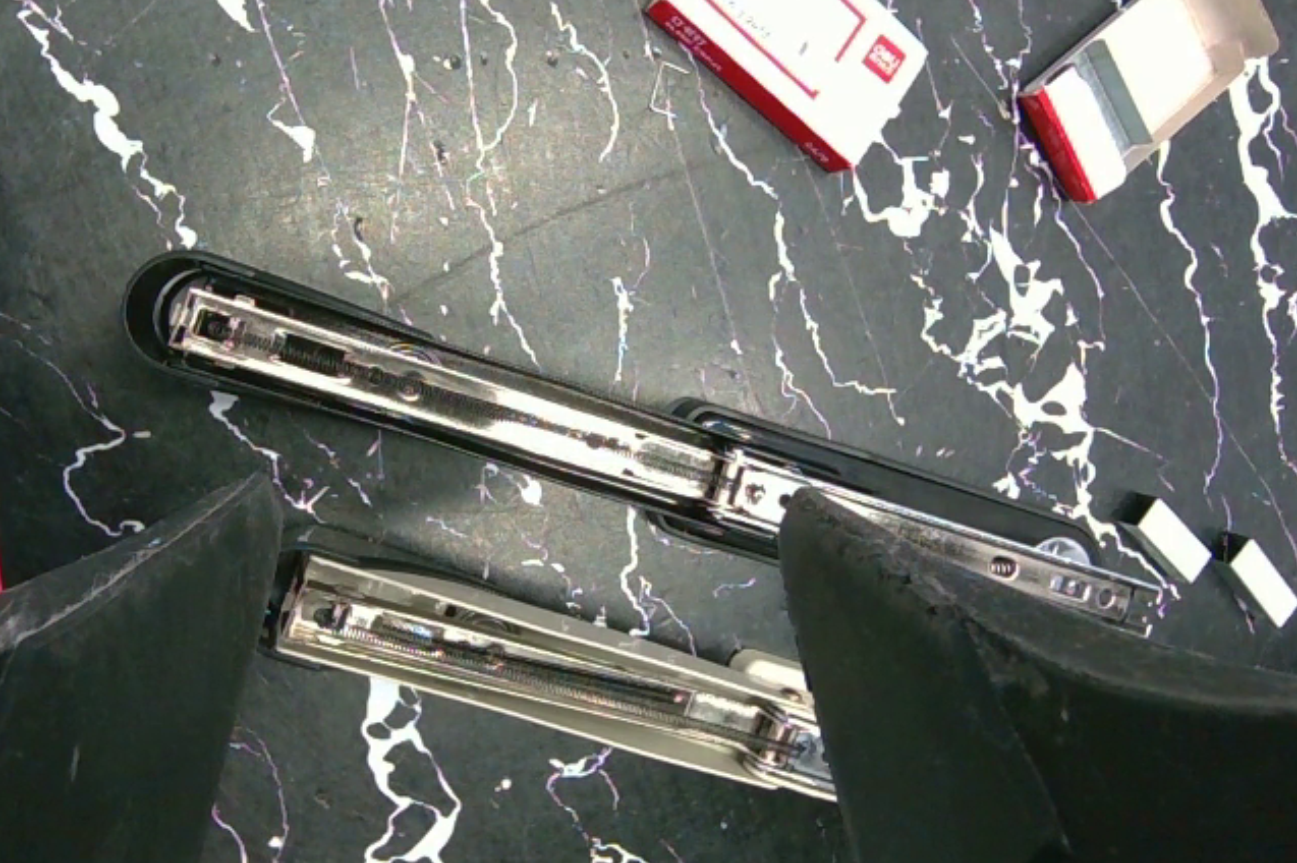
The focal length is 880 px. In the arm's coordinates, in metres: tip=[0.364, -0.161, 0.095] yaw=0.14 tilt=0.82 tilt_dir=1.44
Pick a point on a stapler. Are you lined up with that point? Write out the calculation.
Stapler: pixel (503, 408)
Going straight down, the gripper lands at: (459, 449)
Error right in the picture ≈ 0.010 m
Error up in the picture ≈ 0.010 m
Picture right, in the arm's axes = (cos(yaw), sin(yaw)) = (cos(0.14), sin(0.14)) = (0.990, 0.140)
Picture up, in the arm's axes = (-sin(yaw), cos(yaw)) = (-0.140, 0.990)
Move = error right * picture right + error up * picture up = 0.010 * (0.990, 0.140) + 0.010 * (-0.140, 0.990) = (0.009, 0.011) m
Goal = tip + move = (0.364, -0.161) + (0.009, 0.011) = (0.373, -0.150) m
Length of the move = sqrt(0.009^2 + 0.011^2) = 0.014 m
Lined up (within 0.02 m)? 0.014 < 0.02, so yes
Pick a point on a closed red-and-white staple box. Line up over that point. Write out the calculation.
Closed red-and-white staple box: pixel (788, 31)
Going straight down, the gripper lands at: (459, 449)
Error right in the picture ≈ 0.088 m
Error up in the picture ≈ 0.103 m
Picture right, in the arm's axes = (cos(yaw), sin(yaw)) = (cos(0.14), sin(0.14)) = (0.990, 0.140)
Picture up, in the arm's axes = (-sin(yaw), cos(yaw)) = (-0.140, 0.990)
Move = error right * picture right + error up * picture up = 0.088 * (0.990, 0.140) + 0.103 * (-0.140, 0.990) = (0.073, 0.114) m
Goal = tip + move = (0.364, -0.161) + (0.073, 0.114) = (0.437, -0.047) m
Length of the move = sqrt(0.073^2 + 0.114^2) = 0.135 m
Lined up before the move (within 0.02 m)? 0.135 >= 0.02, so no
